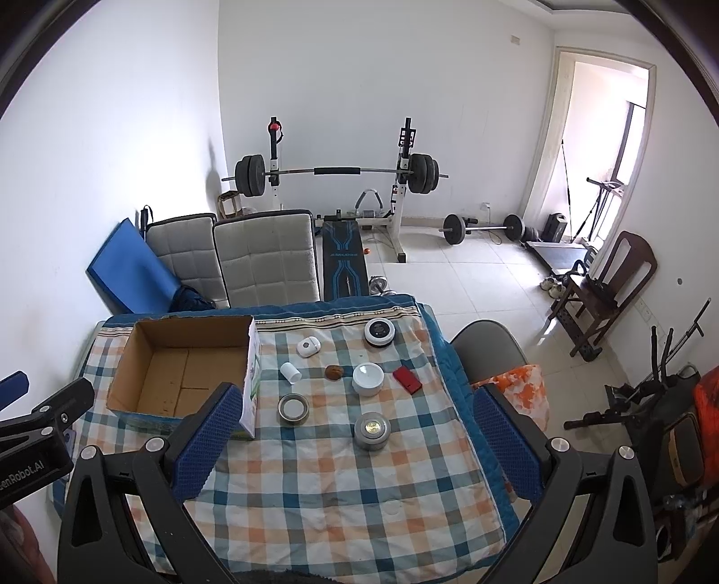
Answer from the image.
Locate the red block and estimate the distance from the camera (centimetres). <406, 380>, 58.7 centimetres
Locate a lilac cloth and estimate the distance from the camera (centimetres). I don't see any lilac cloth in this image.
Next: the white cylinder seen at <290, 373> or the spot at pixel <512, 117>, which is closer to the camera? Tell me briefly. I'd say the white cylinder seen at <290, 373>.
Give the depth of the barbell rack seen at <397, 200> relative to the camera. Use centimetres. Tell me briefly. Approximately 209.5 centimetres.
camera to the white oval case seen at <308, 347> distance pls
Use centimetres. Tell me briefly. Around 62.9 centimetres.
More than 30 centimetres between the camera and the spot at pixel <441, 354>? yes
